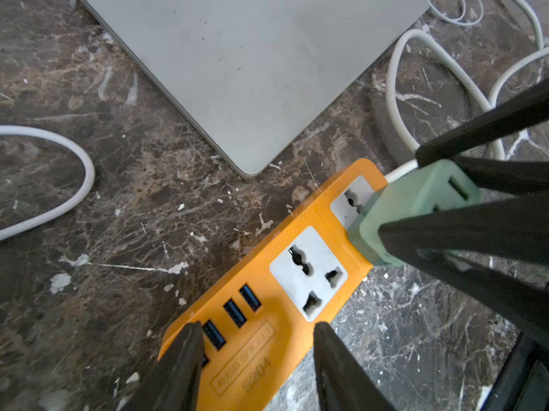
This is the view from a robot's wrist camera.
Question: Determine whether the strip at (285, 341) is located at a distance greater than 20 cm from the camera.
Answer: no

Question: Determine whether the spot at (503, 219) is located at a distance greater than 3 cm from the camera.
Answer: yes

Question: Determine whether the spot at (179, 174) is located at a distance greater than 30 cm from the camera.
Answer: no

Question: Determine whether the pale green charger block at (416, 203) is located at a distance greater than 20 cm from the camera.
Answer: no

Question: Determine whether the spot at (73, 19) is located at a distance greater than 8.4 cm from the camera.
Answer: yes

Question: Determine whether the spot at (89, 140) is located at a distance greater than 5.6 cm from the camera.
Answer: yes

